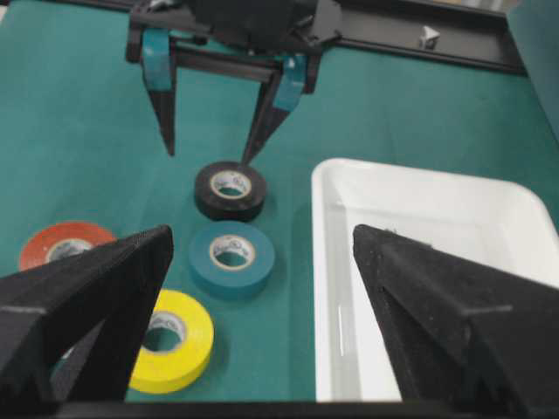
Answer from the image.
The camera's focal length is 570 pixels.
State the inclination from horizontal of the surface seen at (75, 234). Roughly 4°
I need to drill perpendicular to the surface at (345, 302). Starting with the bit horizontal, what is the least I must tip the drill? Roughly 85°
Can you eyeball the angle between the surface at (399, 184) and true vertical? Roughly 15°
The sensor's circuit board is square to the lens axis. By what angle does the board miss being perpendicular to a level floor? Roughly 44°
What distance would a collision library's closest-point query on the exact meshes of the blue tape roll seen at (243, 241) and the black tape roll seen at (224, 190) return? Roughly 9 mm
